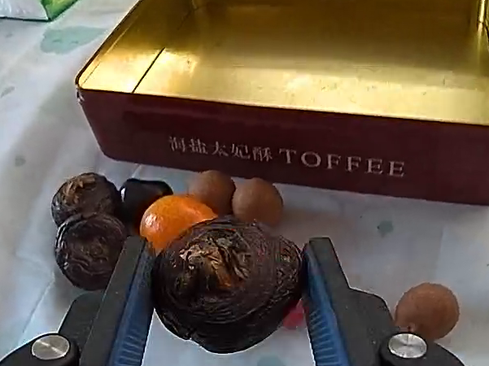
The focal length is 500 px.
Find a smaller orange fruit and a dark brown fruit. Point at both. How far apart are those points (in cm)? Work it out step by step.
Smaller orange fruit: pixel (170, 215), depth ≈ 21.6 cm
Dark brown fruit: pixel (229, 277), depth ≈ 10.5 cm
Difference across the image ≈ 2.6 cm
Depth difference = 21.6 − 10.5 = 11.1 cm
Straight-line distance = √(difference across the image² + depth difference²) = √(2.6² + 11.1²) = 11.4 cm
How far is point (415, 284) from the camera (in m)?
0.199
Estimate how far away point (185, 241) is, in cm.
11.4
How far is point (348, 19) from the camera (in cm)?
36.3
